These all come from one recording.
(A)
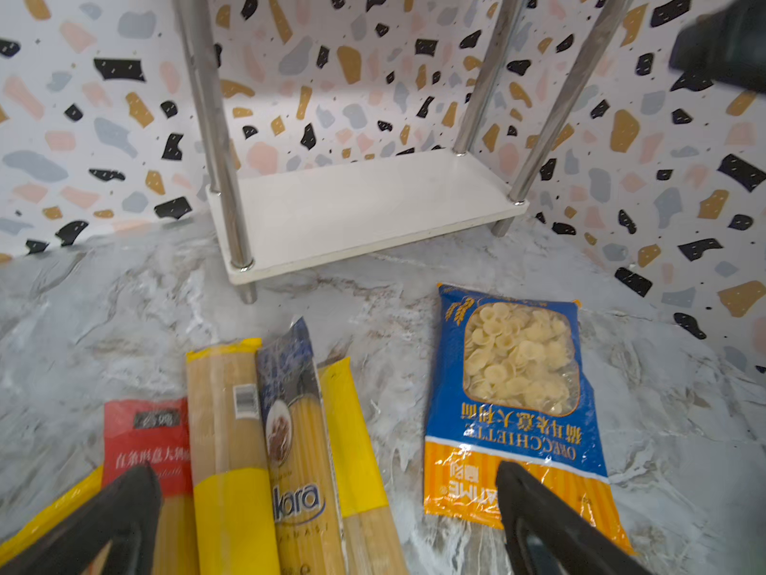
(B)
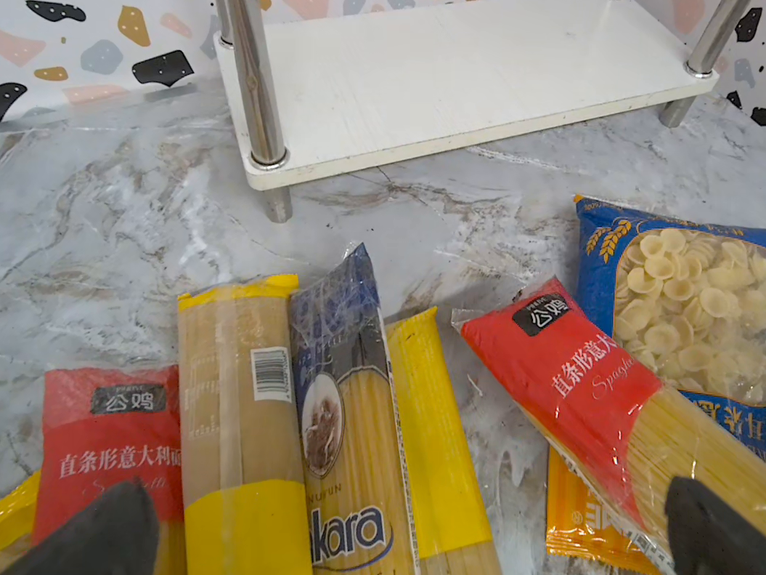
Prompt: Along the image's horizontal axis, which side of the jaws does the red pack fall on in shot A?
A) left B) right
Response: A)

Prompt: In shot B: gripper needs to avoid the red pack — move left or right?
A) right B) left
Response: B)

